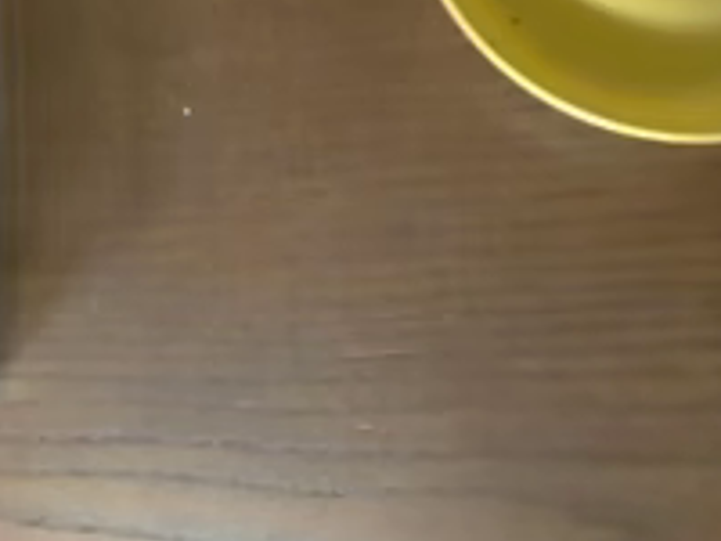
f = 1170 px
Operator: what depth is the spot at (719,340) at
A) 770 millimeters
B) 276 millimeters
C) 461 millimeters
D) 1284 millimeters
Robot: B)
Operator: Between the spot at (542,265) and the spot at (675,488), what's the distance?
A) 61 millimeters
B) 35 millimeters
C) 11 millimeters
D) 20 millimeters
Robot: A)
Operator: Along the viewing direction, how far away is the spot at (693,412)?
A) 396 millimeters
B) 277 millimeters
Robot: B)
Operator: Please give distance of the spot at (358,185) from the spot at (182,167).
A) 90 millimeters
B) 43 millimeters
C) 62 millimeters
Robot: B)
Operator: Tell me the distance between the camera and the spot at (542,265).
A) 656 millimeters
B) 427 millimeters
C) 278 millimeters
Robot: C)
